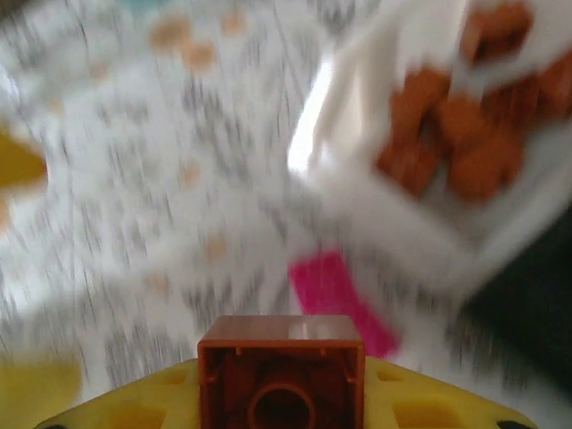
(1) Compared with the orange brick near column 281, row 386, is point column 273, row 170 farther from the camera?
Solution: Yes
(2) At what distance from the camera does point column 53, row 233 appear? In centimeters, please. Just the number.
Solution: 28.6
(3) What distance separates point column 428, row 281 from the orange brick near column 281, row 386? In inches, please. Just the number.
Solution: 5.6
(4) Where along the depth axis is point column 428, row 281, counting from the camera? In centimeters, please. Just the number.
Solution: 19.7
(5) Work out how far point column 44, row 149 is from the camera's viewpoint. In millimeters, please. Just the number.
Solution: 317
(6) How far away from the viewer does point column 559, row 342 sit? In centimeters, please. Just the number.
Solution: 16.5
